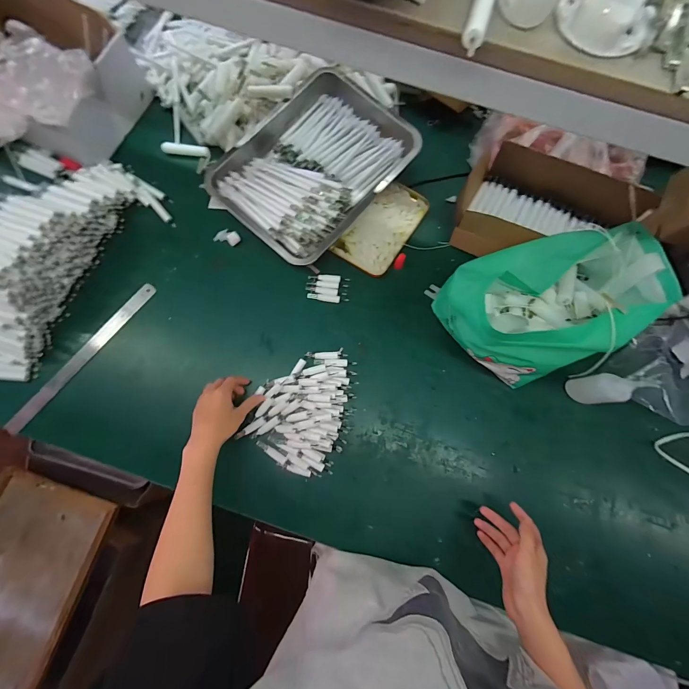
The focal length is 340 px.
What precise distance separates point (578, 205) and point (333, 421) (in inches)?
23.04

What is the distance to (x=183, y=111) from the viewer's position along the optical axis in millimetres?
691

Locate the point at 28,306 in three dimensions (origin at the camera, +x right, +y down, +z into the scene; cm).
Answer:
(-52.0, -6.2, 55.3)

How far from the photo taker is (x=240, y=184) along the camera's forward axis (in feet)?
2.074

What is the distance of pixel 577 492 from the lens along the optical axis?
0.592 m

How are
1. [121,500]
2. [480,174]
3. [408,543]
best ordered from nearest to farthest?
1. [408,543]
2. [480,174]
3. [121,500]

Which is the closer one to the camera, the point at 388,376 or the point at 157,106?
the point at 388,376

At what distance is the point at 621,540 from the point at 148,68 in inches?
51.27

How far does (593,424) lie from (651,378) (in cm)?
11.6

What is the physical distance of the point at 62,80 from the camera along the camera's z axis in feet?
1.943

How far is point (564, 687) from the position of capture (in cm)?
36.3

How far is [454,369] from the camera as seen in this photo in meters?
0.617

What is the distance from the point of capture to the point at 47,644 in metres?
0.762

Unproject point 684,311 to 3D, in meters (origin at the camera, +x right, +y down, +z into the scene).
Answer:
(0.621, -0.061, 0.615)

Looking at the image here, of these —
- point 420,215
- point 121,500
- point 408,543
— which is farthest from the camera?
point 121,500

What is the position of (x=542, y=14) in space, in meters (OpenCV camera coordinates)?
(0.133, -0.222, 0.227)

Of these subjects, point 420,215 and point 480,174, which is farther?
point 420,215

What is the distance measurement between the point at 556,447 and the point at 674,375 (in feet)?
0.772

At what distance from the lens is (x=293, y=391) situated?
573 mm

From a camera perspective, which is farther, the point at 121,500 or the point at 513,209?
the point at 121,500

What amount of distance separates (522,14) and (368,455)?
0.547 m

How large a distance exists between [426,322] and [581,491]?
40.2 centimetres

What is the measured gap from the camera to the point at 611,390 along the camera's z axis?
0.532 metres
